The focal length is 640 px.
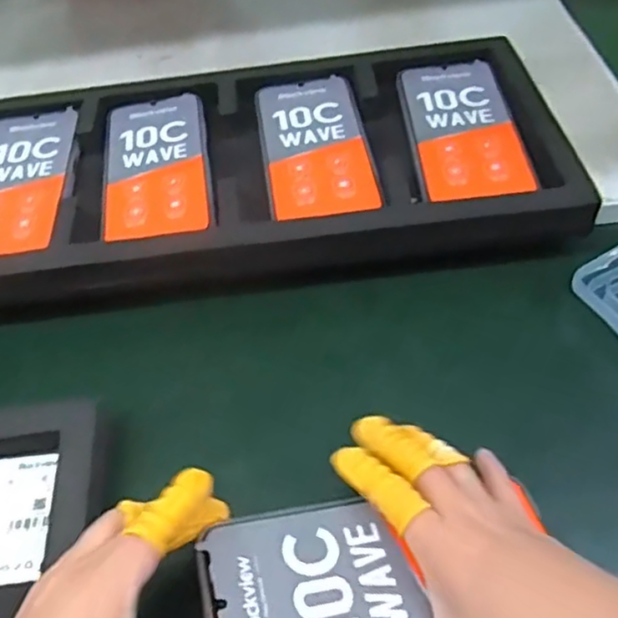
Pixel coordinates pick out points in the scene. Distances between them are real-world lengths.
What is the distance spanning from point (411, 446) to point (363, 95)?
307mm

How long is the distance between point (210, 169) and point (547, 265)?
0.25m

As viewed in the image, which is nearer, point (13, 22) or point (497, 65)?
point (497, 65)

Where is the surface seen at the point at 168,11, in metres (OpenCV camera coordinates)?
(-0.154, -0.326, 0.705)

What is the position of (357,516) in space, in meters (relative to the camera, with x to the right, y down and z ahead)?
(0.024, 0.103, 0.319)

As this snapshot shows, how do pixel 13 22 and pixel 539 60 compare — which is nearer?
pixel 539 60

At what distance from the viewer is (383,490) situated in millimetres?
308

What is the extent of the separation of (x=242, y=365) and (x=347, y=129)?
8.02 inches

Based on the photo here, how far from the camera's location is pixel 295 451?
38.5 cm

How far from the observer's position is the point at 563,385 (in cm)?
38.6

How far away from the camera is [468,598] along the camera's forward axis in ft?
0.88

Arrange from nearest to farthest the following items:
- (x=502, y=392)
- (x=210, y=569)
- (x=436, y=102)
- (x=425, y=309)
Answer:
(x=210, y=569) → (x=502, y=392) → (x=425, y=309) → (x=436, y=102)

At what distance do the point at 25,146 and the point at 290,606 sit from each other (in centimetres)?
41.8

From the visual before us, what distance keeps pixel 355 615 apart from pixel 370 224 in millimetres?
236

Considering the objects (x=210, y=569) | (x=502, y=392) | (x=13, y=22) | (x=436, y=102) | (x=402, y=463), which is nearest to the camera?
(x=210, y=569)

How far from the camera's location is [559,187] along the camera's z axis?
421 millimetres

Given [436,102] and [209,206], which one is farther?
[436,102]

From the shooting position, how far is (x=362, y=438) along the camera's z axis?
338 mm

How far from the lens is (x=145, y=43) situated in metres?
0.67

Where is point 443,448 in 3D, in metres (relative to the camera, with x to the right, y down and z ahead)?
(0.069, 0.072, 0.332)

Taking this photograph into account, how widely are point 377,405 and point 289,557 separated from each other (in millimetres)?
121

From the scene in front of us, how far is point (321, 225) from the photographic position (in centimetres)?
42.9

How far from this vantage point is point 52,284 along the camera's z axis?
43.1 centimetres
